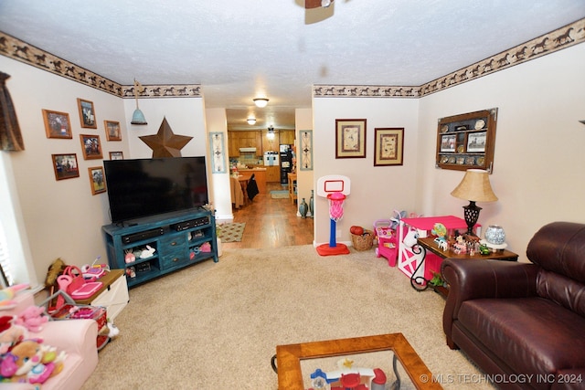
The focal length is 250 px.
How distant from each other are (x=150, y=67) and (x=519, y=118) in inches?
139

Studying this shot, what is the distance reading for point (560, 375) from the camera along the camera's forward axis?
1.16 m

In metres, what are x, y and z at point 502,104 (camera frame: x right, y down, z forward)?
(2.01, -0.87, 2.44)

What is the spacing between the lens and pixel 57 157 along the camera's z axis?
2191 mm

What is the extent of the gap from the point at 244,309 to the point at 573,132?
3025mm

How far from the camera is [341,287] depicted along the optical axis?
2750 millimetres

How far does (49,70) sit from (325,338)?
3180mm

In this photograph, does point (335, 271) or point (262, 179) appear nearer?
point (335, 271)

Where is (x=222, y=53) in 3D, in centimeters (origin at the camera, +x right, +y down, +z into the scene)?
(-62, -126, 227)

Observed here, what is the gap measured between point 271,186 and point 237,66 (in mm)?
7345

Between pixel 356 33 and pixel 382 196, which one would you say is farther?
pixel 382 196

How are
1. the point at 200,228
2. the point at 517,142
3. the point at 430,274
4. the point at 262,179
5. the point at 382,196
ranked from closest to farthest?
the point at 517,142 → the point at 430,274 → the point at 200,228 → the point at 382,196 → the point at 262,179

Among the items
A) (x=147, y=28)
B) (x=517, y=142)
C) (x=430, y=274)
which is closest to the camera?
(x=147, y=28)

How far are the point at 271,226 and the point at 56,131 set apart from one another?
3.51m

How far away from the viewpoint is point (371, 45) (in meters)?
2.16

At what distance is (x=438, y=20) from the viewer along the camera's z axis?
5.79ft

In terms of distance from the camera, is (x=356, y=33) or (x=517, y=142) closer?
(x=356, y=33)

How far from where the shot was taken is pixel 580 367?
1.19m

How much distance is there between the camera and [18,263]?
6.15 feet

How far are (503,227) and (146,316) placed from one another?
11.4 ft

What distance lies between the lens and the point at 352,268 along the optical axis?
3.17 m

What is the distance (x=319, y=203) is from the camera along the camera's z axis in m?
3.79

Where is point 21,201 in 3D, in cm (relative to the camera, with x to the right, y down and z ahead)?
(-197, 5, 185)
